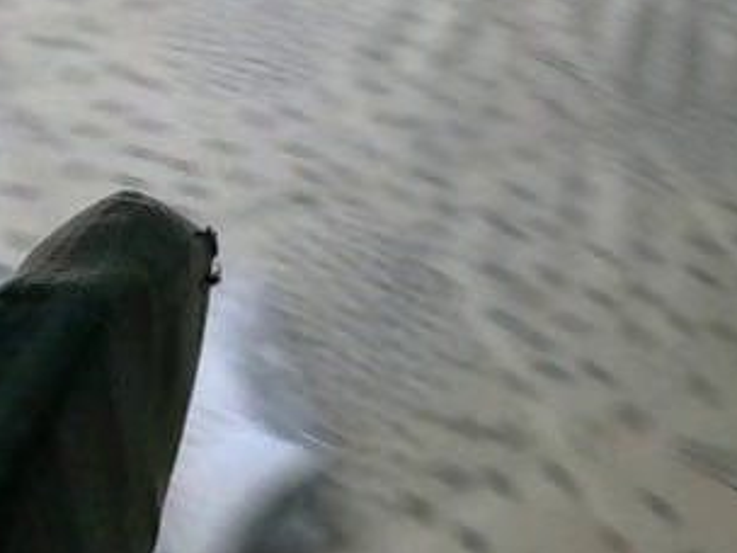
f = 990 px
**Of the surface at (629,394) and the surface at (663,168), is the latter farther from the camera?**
yes

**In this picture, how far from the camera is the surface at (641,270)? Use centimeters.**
30.2 centimetres

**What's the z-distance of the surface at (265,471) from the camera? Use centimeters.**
24.2 centimetres

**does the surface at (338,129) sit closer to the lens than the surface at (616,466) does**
no

